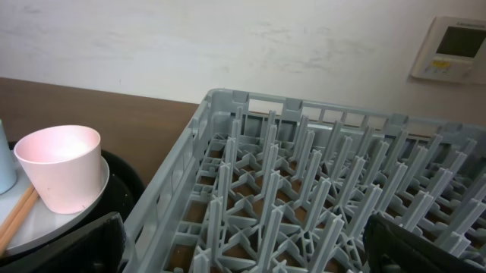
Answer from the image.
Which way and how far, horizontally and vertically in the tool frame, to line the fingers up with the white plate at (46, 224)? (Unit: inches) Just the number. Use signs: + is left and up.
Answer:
+8.6, -5.2
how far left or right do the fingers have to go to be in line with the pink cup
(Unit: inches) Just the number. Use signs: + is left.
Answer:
+8.5
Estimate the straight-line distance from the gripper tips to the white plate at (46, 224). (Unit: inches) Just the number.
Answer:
11.3
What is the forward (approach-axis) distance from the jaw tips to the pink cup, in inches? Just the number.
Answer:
7.1
